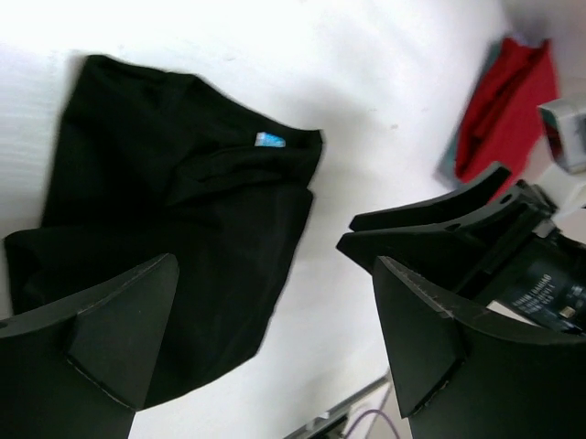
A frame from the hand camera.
measured depth of the point at (75, 310): 3.4 inches
the point at (383, 187) depth from viewpoint: 17.6 inches
nearer of the red t-shirt @ (507, 101) and the point at (29, 412): the point at (29, 412)
true distance the red t-shirt @ (507, 101) to the point at (83, 356): 24.3 inches
larger camera distance the point at (564, 251) or the point at (316, 105): the point at (316, 105)
the point at (83, 356) depth: 3.3 inches
range the point at (29, 412) to the point at (383, 187): 16.7 inches
distance between the point at (75, 310) and the point at (560, 249): 10.6 inches
